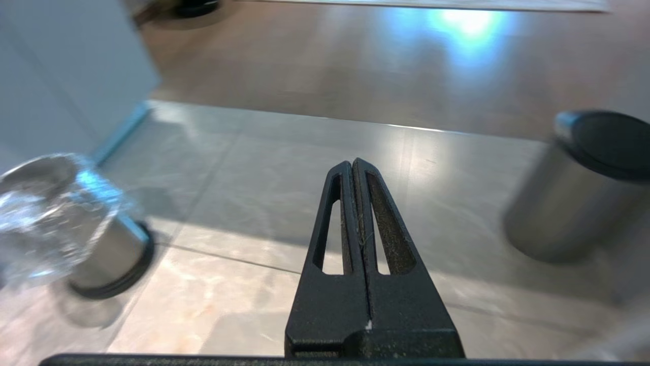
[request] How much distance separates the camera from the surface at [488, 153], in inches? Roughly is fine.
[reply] 39 inches
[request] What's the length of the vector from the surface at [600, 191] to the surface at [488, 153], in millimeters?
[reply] 419 millimeters
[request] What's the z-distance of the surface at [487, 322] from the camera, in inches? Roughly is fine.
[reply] 27 inches
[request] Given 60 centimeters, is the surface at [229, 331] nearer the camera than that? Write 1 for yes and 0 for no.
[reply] 0
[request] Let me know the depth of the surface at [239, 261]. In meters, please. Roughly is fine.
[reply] 0.83 meters
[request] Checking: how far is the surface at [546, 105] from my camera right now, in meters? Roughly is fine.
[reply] 1.13 meters
